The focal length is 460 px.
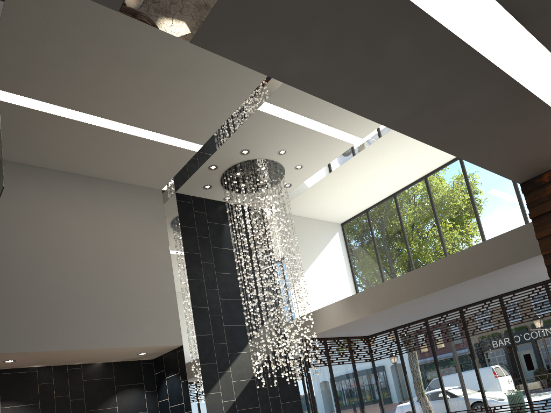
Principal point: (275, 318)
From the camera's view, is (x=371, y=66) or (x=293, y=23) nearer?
(x=293, y=23)

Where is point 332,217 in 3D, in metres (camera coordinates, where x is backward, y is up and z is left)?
(-11.99, 2.60, -1.48)

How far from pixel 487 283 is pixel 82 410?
24.5 ft

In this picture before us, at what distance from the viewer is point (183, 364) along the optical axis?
335 inches

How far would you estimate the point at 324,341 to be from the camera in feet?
35.5

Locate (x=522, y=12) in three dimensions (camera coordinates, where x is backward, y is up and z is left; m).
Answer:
(-2.07, 1.37, -1.10)

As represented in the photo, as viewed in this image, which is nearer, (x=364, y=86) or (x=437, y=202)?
(x=364, y=86)

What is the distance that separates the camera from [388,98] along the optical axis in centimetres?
250

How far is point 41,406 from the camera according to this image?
26.1 ft

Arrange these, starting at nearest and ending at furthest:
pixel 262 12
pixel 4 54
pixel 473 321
pixel 262 12 < pixel 4 54 < pixel 473 321

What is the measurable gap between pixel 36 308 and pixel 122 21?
4164mm

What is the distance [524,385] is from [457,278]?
3005mm

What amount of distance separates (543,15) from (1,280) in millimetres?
7185

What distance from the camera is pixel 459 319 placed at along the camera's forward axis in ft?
32.7

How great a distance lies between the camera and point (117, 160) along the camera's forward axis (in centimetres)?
794

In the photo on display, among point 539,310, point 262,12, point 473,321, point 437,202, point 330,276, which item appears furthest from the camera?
point 330,276

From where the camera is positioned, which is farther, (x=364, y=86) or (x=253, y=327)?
(x=253, y=327)

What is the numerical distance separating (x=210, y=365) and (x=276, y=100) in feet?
15.5

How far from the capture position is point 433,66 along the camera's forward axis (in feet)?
7.60

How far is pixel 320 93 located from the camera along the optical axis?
2366 millimetres

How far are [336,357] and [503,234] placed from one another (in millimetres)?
4863

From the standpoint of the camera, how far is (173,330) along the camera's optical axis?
27.8 ft

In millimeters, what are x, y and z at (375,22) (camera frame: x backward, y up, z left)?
(-1983, 1262, -427)
